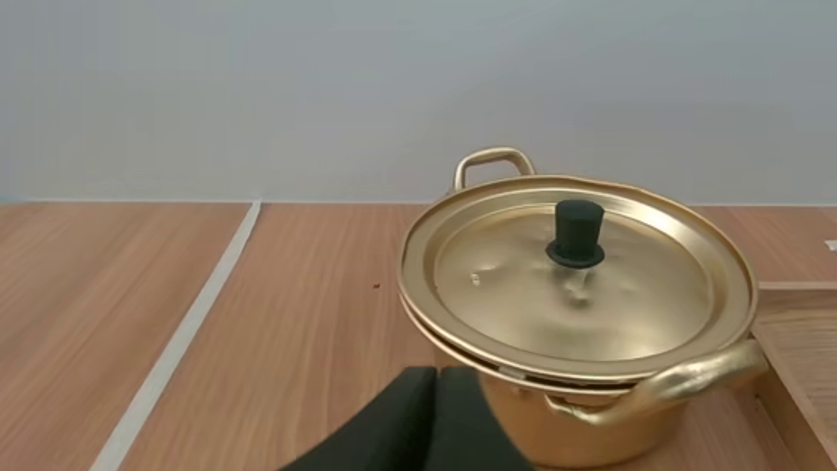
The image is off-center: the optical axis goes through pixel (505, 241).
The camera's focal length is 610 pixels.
Operator: What is the position of the black knob expressed in the camera frame? Axes: x right, y down, z forward. Answer in m.
Robot: (0.032, 0.004, 0.278)
Operator: Output the position of the lid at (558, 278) relative to the camera: x, y, z in m, axes x right, y down, z forward.
Robot: (0.024, 0.017, 0.273)
